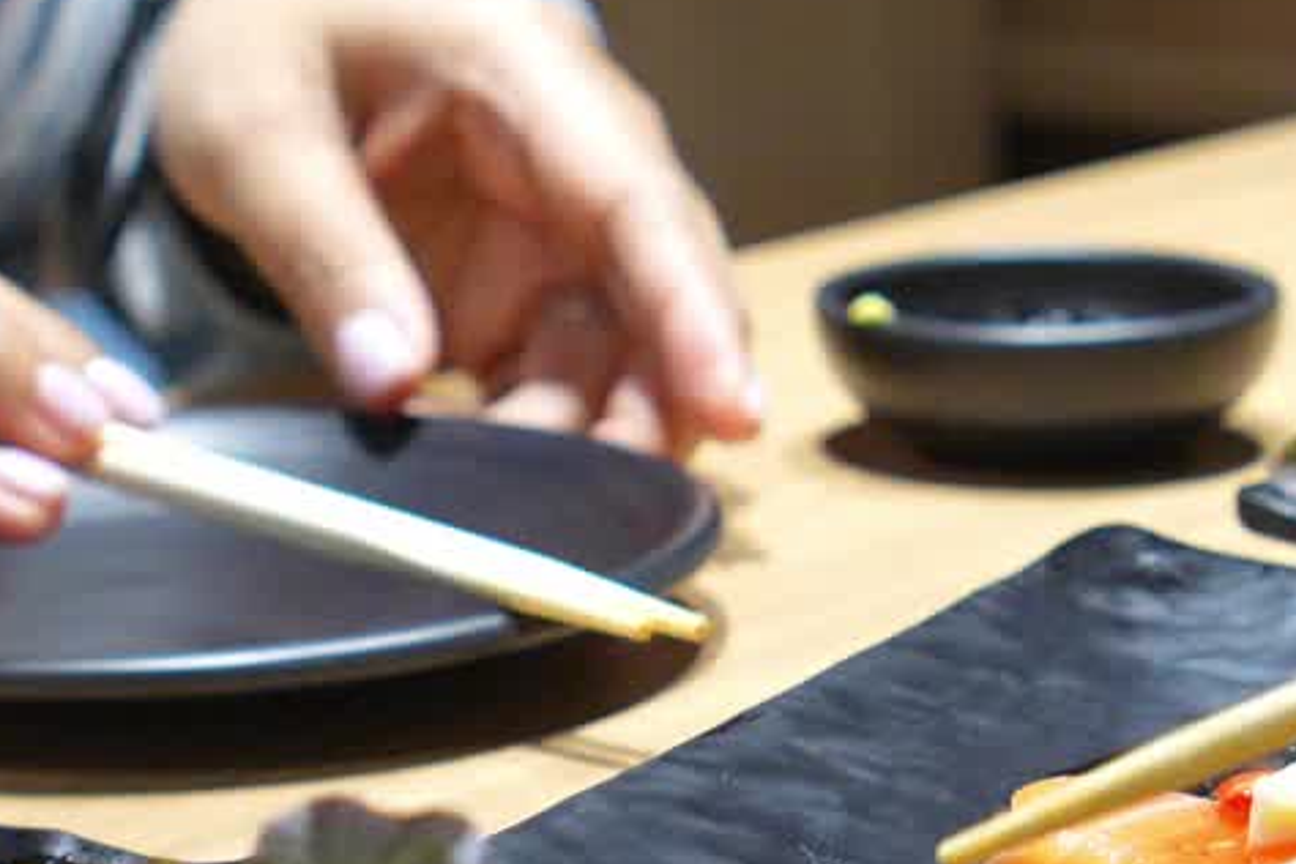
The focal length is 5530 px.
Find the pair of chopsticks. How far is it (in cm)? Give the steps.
Position in the image: (378, 534)
Edge pixels: (105, 452), (706, 632)
Span in the image = sqrt((706 - 105)^2 + (632 - 452)^2) = 627 px
Actual span: about 9.8 cm
Depth = focal length * actual span / span in the image = 5530 * 9.8 / 627 = 86.4 cm
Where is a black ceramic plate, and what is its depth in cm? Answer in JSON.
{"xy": [228, 578], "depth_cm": 93.5}
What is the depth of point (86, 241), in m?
1.255
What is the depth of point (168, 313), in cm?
120.4
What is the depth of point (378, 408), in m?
1.019
